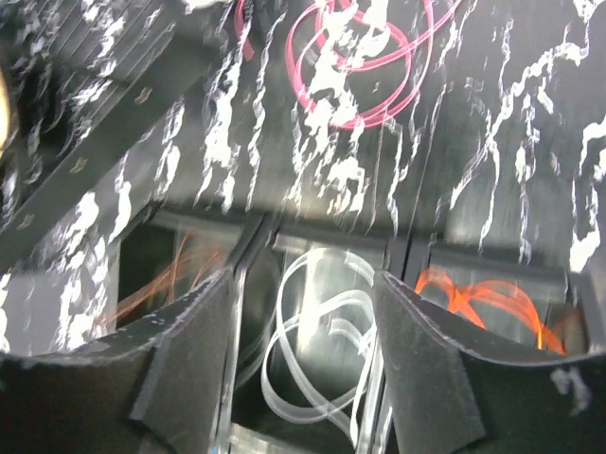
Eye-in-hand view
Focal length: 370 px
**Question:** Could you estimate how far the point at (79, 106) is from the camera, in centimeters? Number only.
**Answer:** 40.7

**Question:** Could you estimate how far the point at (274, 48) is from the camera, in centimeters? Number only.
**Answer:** 33.3

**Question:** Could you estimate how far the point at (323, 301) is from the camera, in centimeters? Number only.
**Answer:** 33.6

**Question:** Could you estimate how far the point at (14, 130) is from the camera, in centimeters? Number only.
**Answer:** 39.2

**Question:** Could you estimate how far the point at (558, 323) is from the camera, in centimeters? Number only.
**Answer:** 25.9

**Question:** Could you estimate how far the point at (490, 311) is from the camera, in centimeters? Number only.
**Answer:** 29.5

